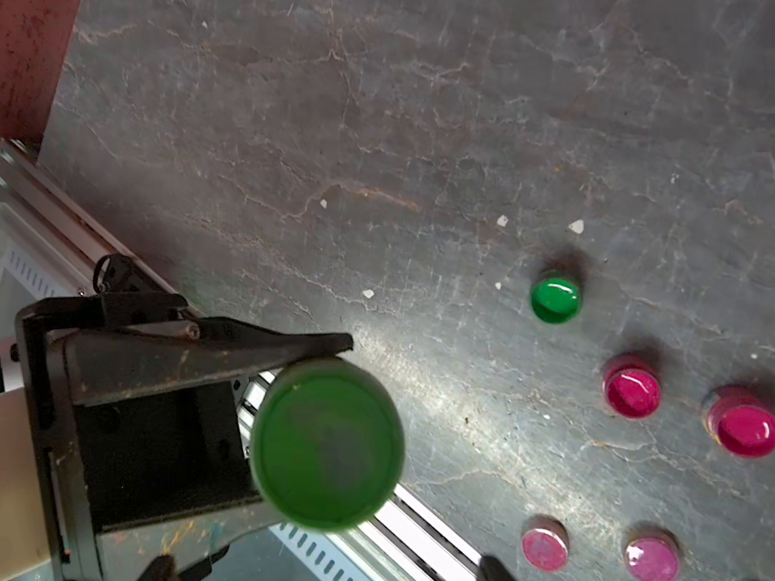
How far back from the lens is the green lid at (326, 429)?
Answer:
The camera is separated from the green lid at (326, 429) by 10.3 centimetres.
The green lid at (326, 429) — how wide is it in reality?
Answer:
In reality, the green lid at (326, 429) is 3.2 centimetres wide.
